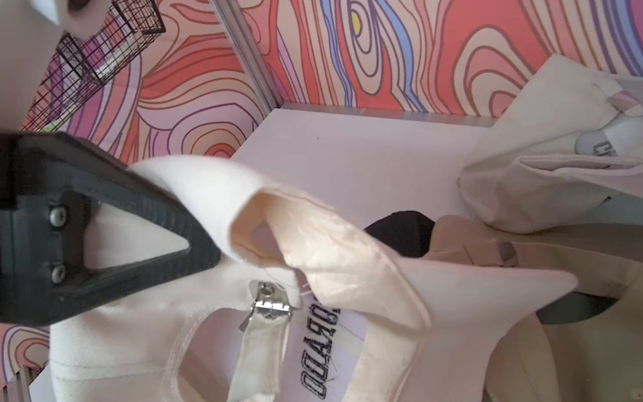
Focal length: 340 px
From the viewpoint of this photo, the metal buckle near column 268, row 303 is 15 centimeters away.
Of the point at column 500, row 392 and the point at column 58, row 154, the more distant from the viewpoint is the point at column 500, row 392.
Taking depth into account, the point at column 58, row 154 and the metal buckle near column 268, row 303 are 10 centimeters apart.
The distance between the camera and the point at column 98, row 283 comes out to 12 centimeters.
